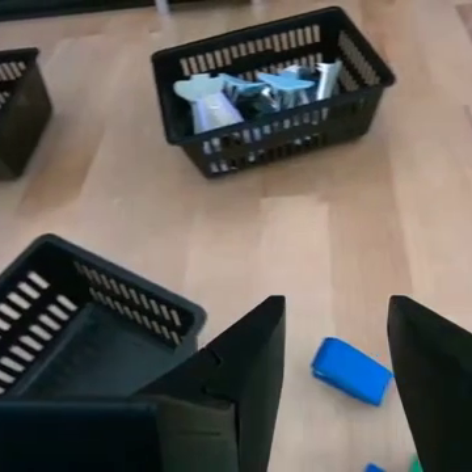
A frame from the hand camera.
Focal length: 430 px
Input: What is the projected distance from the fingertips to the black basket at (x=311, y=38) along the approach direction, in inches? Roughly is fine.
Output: Close to 11 in.
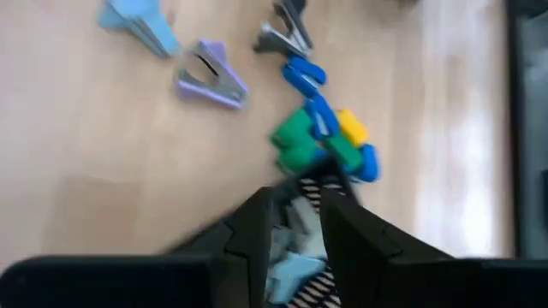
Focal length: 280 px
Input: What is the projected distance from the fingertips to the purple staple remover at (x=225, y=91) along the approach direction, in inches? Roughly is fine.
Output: Close to 5 in.
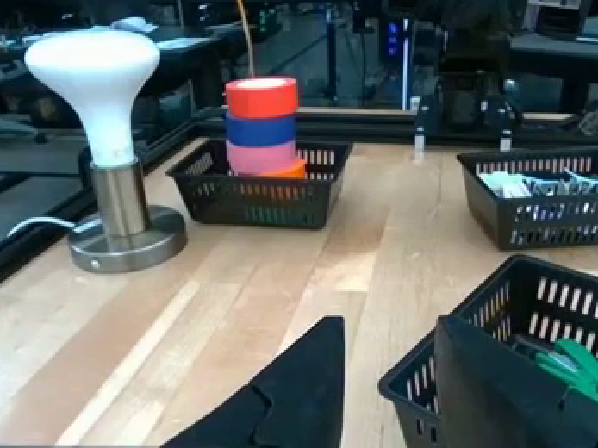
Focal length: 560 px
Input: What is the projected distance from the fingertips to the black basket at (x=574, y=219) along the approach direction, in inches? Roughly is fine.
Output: Close to 13 in.
